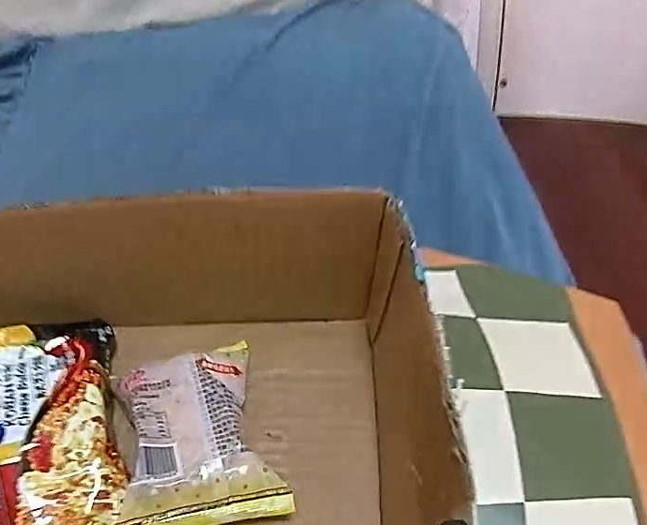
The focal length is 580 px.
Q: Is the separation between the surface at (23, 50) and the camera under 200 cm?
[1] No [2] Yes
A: [2]
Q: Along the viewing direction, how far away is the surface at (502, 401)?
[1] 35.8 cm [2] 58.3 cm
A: [1]
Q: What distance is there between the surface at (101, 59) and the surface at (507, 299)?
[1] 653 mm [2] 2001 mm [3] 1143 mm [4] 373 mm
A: [3]
